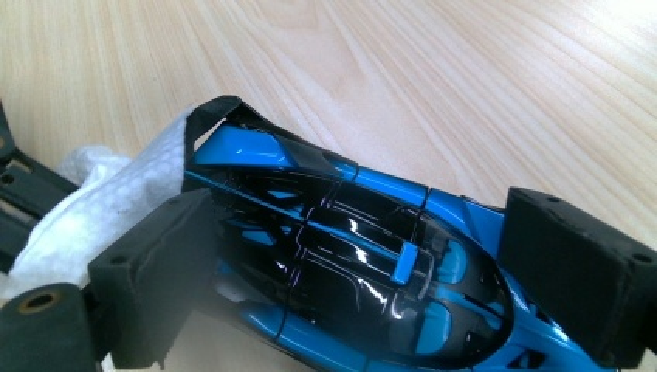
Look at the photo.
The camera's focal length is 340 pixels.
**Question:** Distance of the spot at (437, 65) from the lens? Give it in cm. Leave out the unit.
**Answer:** 17.2

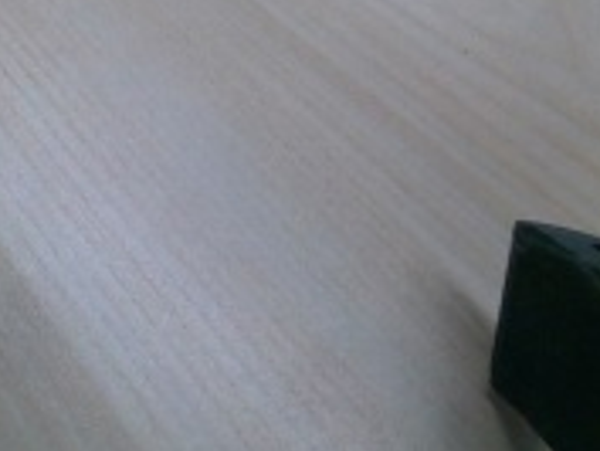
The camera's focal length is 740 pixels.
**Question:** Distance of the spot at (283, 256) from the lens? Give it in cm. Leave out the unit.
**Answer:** 11.2

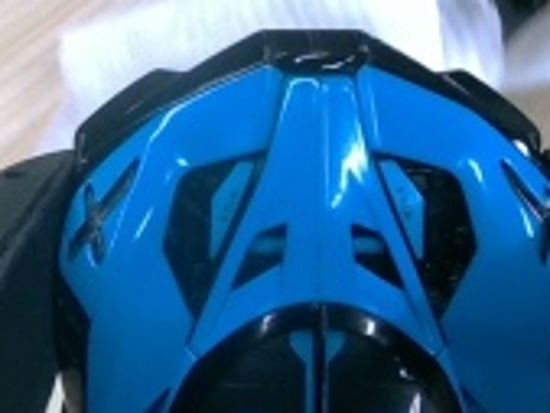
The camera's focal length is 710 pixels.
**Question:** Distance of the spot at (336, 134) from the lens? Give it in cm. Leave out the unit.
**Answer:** 7.7

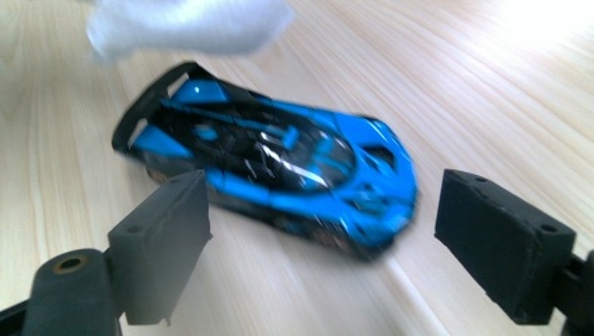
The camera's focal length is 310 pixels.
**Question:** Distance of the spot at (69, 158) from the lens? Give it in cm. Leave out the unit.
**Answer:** 18.3

